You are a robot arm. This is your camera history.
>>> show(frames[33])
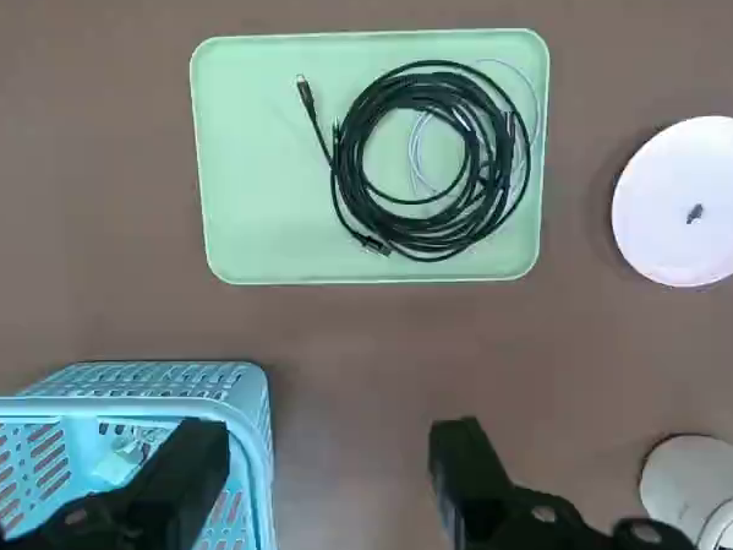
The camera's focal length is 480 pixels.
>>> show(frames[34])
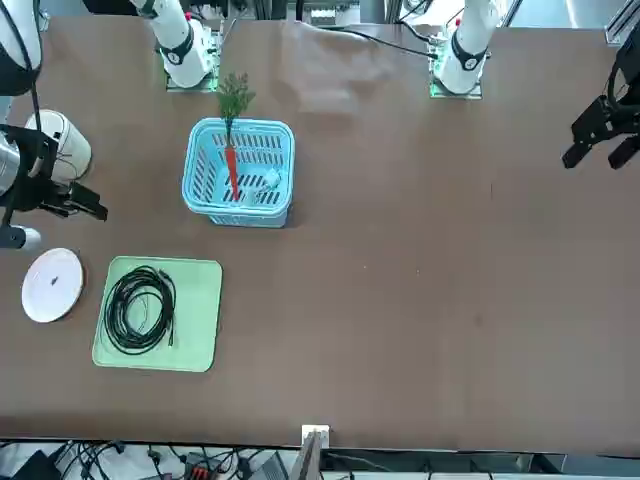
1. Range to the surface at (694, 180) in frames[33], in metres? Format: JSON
{"value_m": 0.52}
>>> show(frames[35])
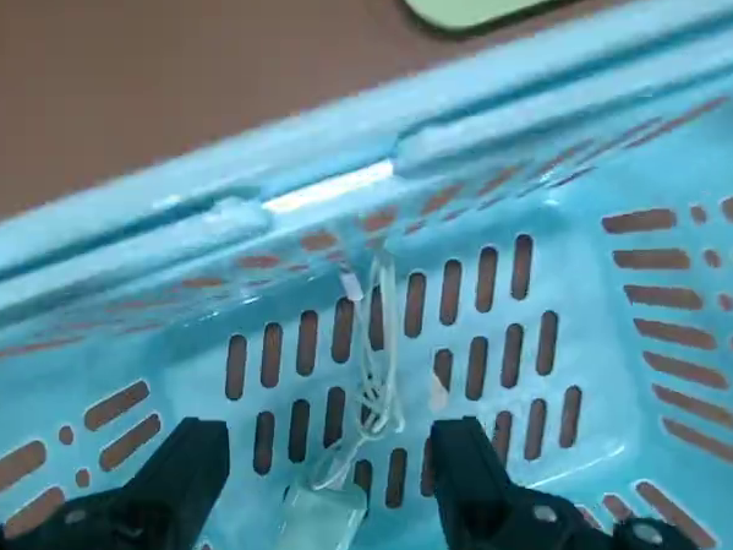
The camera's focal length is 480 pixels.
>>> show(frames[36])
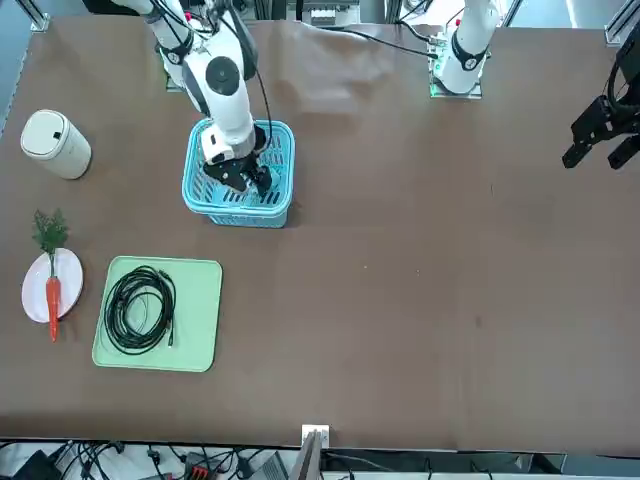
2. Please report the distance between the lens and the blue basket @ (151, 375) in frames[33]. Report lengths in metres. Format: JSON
{"value_m": 0.52}
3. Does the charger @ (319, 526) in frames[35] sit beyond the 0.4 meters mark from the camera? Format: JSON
{"value": false}
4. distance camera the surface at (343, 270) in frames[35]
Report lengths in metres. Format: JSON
{"value_m": 0.26}
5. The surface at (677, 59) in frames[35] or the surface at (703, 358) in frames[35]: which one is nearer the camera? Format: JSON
{"value": "surface at (677, 59) in frames[35]"}
